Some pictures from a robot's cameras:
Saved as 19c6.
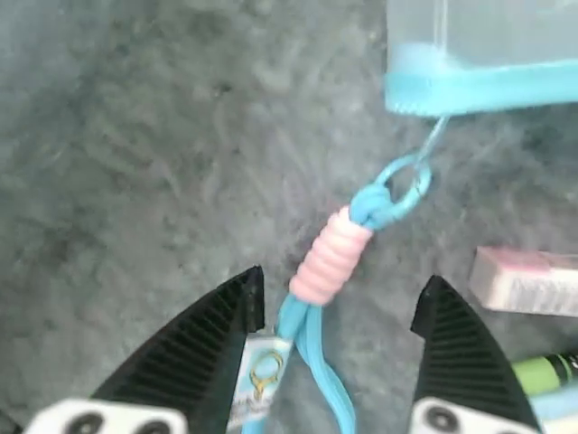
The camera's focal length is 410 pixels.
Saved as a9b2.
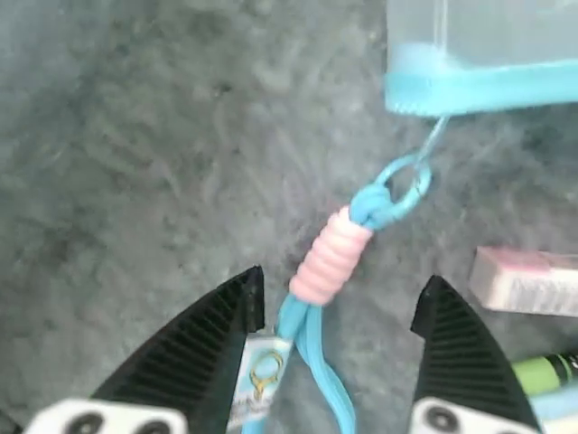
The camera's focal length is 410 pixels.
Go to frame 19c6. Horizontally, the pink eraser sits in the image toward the right.
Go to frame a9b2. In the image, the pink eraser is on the right.
